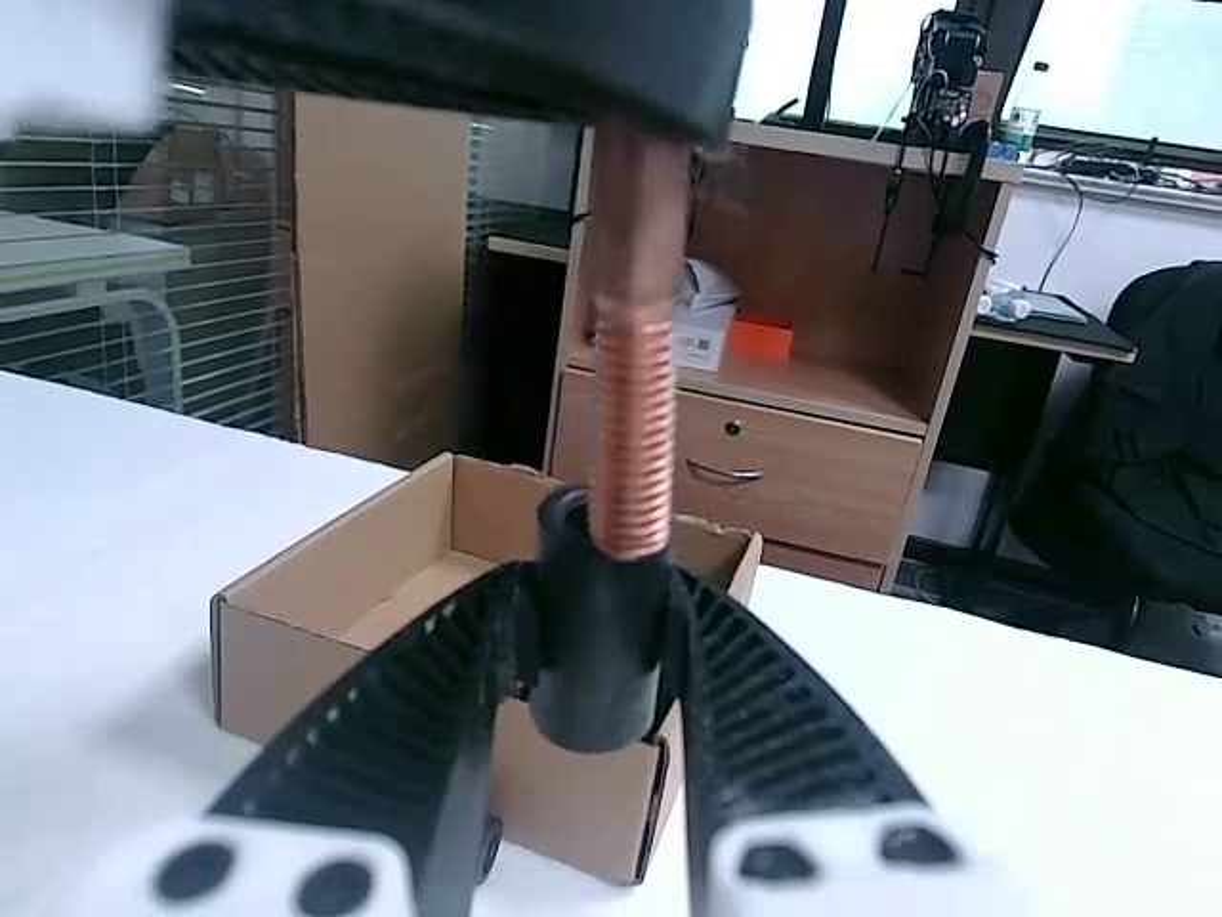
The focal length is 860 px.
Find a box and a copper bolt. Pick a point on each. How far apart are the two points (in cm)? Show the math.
Box: pixel (447, 543), depth ≈ 41.3 cm
Copper bolt: pixel (638, 182), depth ≈ 10.7 cm
Difference in the image plane ≈ 11.5 cm
Depth difference = 41.3 − 10.7 = 30.6 cm
Total distance = √(difference in the image plane² + depth difference²) = √(11.5² + 30.6²) = 32.7 cm
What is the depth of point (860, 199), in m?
1.367
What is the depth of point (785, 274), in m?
1.435
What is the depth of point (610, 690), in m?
0.126
